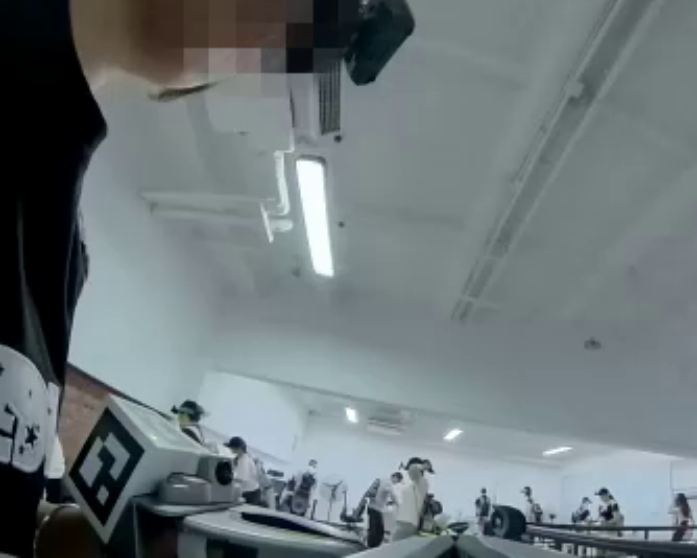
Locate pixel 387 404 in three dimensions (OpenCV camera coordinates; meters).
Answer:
(0.400, 1.438, 3.489)

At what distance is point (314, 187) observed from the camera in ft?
7.537

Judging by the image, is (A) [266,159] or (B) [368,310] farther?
(B) [368,310]

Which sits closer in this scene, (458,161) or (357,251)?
(458,161)

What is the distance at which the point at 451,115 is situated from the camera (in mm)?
2200

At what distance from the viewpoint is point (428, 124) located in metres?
2.304

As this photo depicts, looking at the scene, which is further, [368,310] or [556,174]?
[368,310]

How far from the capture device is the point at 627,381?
3.161 m

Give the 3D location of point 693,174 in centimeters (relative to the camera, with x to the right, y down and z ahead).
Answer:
(255.0, -110.0, 161.5)

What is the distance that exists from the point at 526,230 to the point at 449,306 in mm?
1398

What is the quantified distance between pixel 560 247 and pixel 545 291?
0.749 m

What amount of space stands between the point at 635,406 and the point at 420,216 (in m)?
3.997

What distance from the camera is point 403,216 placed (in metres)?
3.055

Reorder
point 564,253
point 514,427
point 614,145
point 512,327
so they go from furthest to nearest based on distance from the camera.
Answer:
point 512,327
point 514,427
point 564,253
point 614,145

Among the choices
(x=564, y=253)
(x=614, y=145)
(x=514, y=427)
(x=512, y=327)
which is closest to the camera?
(x=614, y=145)

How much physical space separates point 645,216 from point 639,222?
8.6 centimetres

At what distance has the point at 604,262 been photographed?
259.0cm

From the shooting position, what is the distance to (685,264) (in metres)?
2.121

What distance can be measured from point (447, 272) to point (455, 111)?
1759 millimetres

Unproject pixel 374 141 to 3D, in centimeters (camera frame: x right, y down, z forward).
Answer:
(16.1, -107.6, 254.4)

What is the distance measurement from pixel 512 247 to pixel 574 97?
4.700 ft

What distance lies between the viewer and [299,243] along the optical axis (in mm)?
3546

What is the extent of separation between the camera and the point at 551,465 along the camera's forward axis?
4.281m
